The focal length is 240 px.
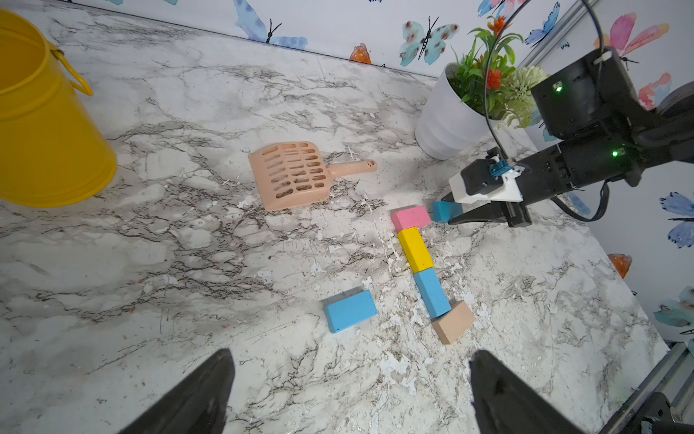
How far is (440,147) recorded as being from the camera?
455 millimetres

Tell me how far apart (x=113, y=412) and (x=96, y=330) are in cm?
6.4

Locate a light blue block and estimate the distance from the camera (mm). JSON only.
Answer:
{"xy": [432, 293], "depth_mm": 326}

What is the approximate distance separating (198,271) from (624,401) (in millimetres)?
658

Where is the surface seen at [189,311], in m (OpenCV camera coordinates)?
(-0.157, 0.082, 0.237)

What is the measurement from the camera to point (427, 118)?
44.0 cm

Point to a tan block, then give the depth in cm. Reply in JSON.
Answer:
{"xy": [453, 322], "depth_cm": 32.1}

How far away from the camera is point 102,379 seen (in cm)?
19.8

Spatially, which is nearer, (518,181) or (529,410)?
(529,410)

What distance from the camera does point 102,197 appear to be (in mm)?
252

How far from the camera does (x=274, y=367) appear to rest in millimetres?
243

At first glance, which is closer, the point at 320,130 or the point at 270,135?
the point at 270,135

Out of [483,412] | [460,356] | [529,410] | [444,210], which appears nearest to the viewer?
[529,410]

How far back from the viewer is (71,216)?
0.236 meters

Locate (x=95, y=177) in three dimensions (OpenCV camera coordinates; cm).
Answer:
(-25.5, -4.1, 24.2)

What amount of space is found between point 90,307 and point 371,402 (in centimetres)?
27.9

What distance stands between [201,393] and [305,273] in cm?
21.8

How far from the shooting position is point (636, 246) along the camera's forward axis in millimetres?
601

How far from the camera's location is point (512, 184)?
0.296 m
